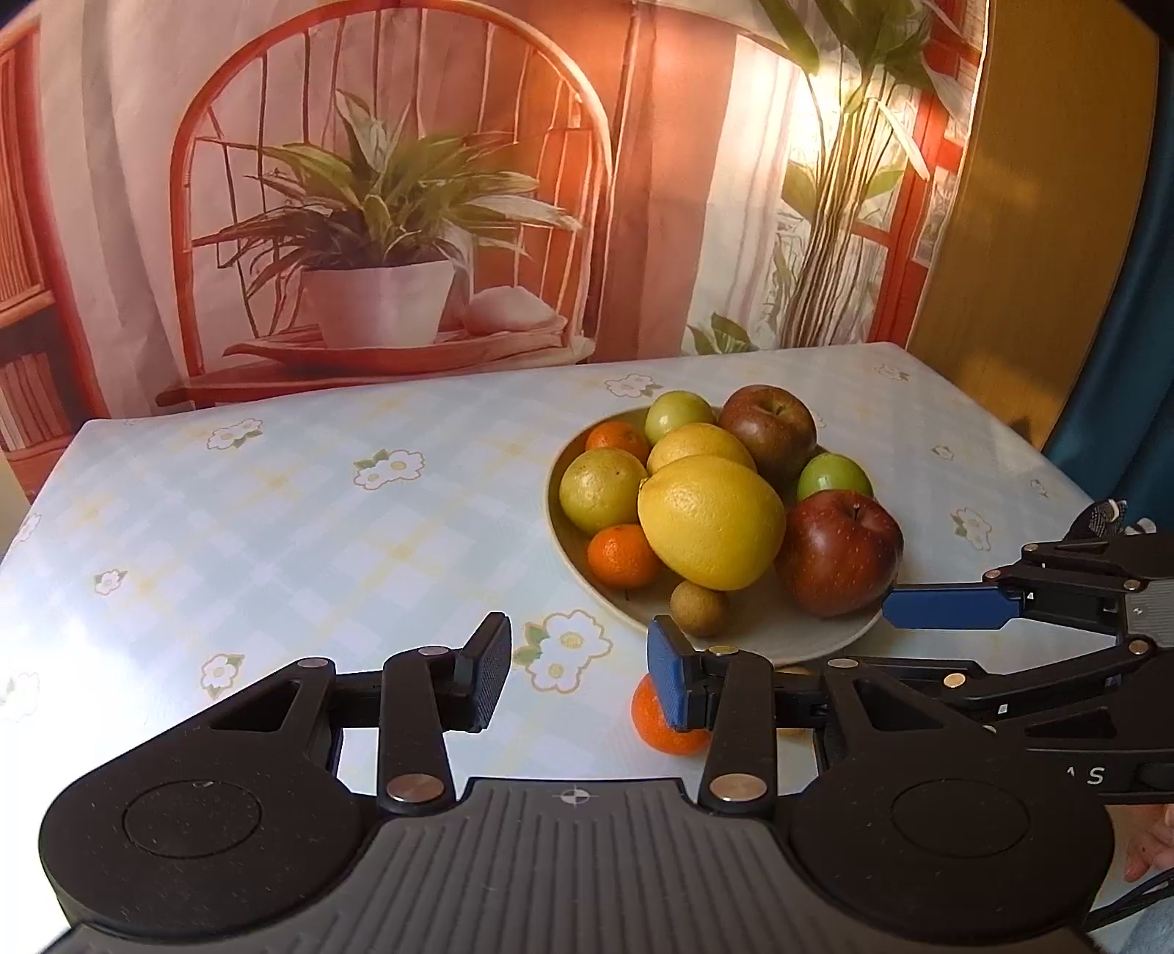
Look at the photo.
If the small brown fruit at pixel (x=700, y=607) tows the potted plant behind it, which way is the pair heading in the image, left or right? right
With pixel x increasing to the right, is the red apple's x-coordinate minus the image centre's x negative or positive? positive
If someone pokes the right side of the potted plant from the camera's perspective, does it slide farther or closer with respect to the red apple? farther
